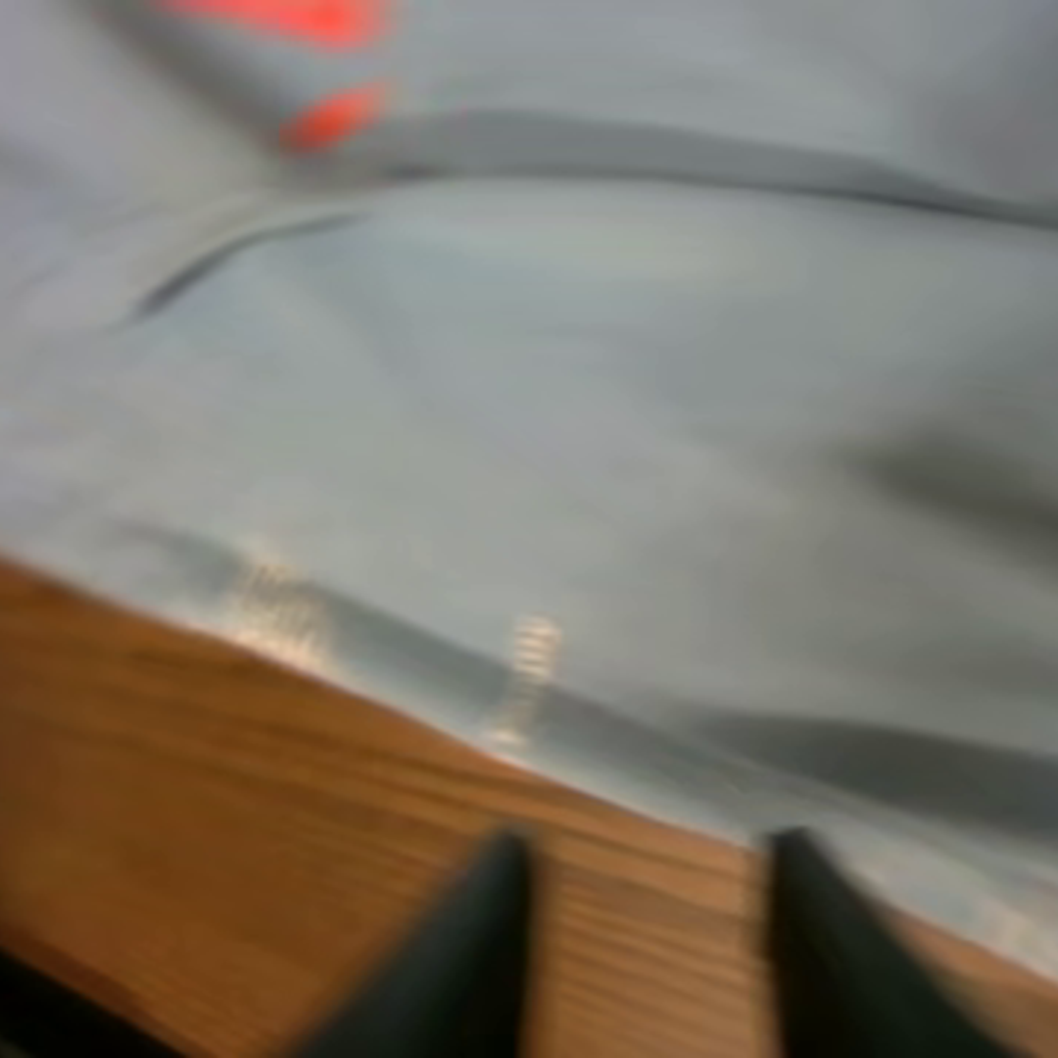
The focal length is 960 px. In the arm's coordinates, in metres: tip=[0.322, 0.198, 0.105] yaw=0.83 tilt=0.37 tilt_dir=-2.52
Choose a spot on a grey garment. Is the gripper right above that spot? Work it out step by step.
Grey garment: pixel (874, 412)
Where the gripper would land: (848, 521)
Offset right in the picture ~ 0.004 m
Offset up in the picture ~ 0.022 m
Picture right, in the arm's axes = (cos(yaw), sin(yaw)) = (cos(0.83), sin(0.83)) = (0.675, 0.738)
Picture up, in the arm's axes = (-sin(yaw), cos(yaw)) = (-0.738, 0.675)
Move = offset right * picture right + offset up * picture up = 0.004 * (0.675, 0.738) + 0.022 * (-0.738, 0.675) = (-0.014, 0.018) m
Goal = tip + move = (0.322, 0.198) + (-0.014, 0.018) = (0.308, 0.216) m
Length of the move = sqrt((-0.014)**2 + 0.018**2) = 0.023 m
Lined up (within 0.02 m)? 0.023 >= 0.02, so no
